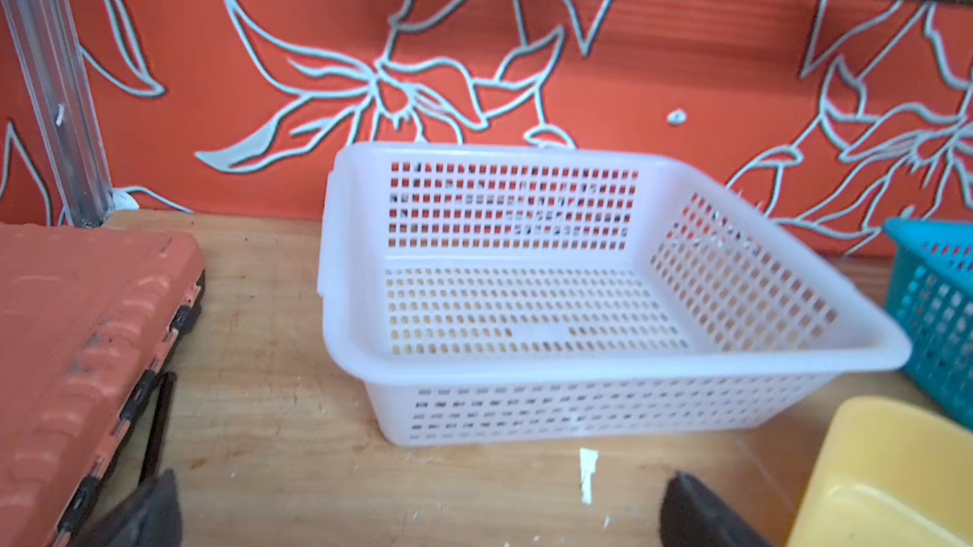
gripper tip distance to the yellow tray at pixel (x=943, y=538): 389 millimetres
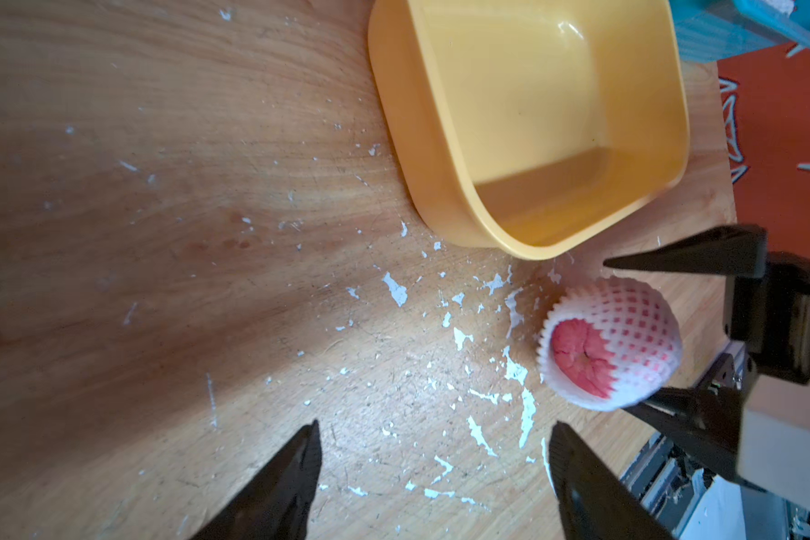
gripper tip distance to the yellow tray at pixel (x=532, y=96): 236 millimetres
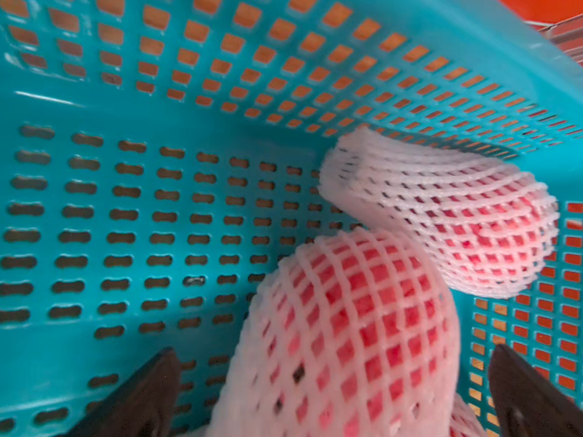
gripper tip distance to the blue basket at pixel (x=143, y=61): 110 millimetres
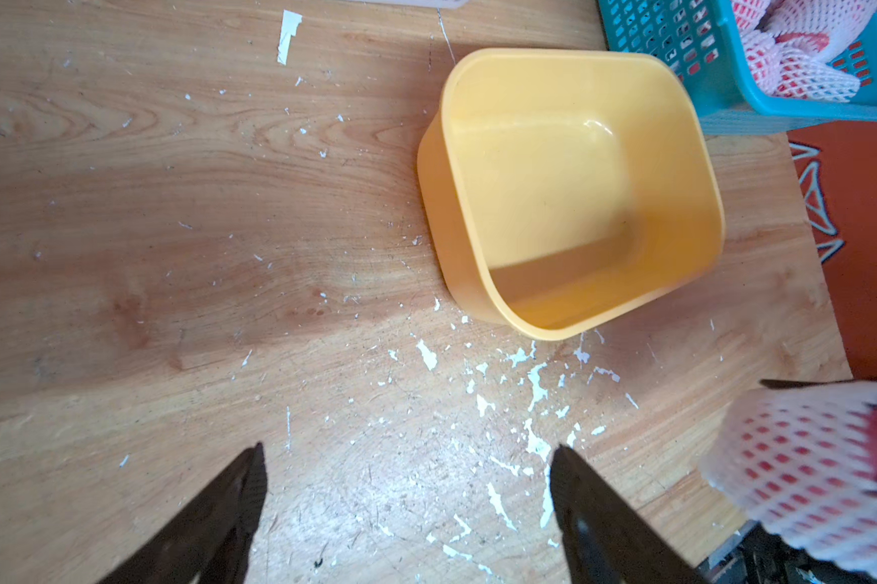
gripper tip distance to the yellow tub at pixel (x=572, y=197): 270 millimetres
